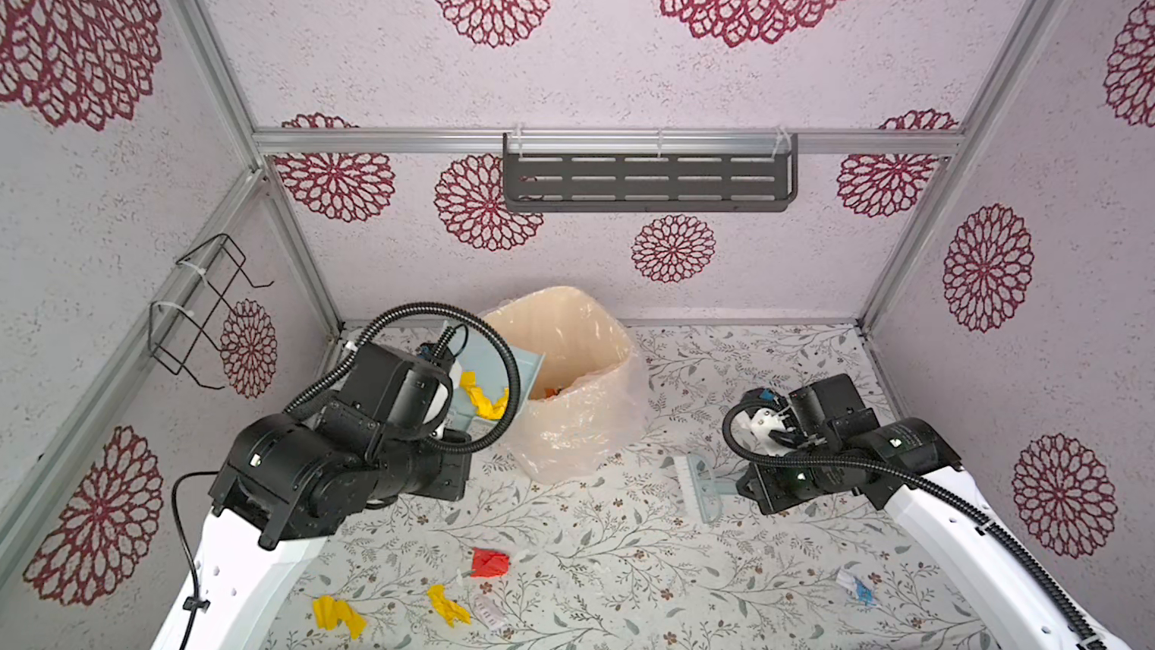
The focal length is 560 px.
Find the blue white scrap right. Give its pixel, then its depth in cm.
(851, 582), 86.9 cm
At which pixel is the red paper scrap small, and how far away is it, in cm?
(483, 563), 88.9 cm
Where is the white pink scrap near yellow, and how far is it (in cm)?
(489, 610), 84.8 cm
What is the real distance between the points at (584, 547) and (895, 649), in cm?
47.7
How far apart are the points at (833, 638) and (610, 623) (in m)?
0.330
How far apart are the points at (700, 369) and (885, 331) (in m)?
0.448
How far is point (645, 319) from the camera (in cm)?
127.6
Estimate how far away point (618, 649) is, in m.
0.825
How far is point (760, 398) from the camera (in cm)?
70.2
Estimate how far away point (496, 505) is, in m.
0.970
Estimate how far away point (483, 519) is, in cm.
95.0
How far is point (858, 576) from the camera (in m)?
0.888
